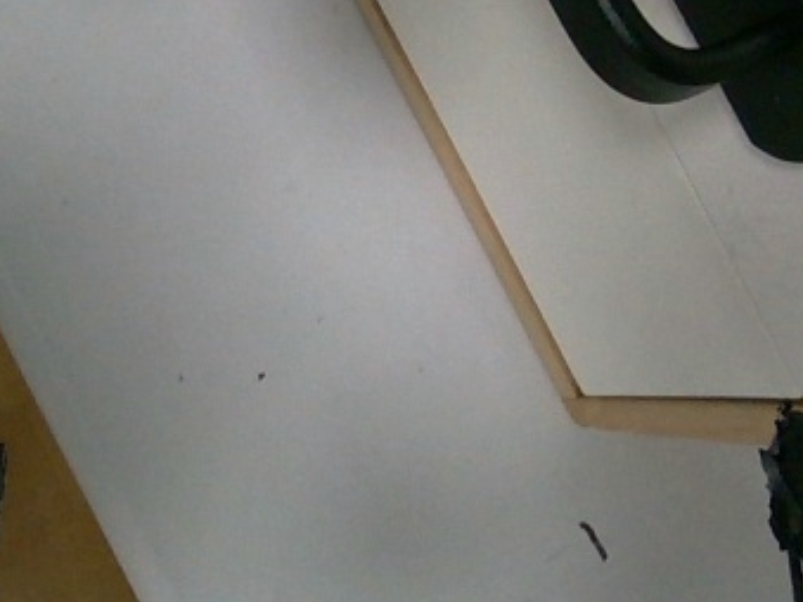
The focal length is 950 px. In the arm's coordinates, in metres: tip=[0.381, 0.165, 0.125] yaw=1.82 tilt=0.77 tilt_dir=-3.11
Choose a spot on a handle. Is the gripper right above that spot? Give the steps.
Handle: pixel (749, 1)
Going straight down, the gripper lands at: (145, 444)
Gap right in the image ≈ 0.090 m
Gap up in the image ≈ 0.081 m
Image right, in the arm's axes = (cos(yaw), sin(yaw)) = (cos(1.82), sin(1.82)) = (-0.247, 0.969)
Image up, in the arm's axes = (-sin(yaw), cos(yaw)) = (-0.969, -0.247)
Move = gap right × image right + gap up × image up = 0.090 × (-0.247, 0.969) + 0.081 × (-0.969, -0.247) = (-0.101, 0.067) m
Goal = tip + move = (0.381, 0.165) + (-0.101, 0.067) = (0.280, 0.232) m
Length of the move = √((-0.101)² + 0.067²) = 0.121 m
Lined up (within 0.02 m)? 0.121 ≥ 0.02, so no
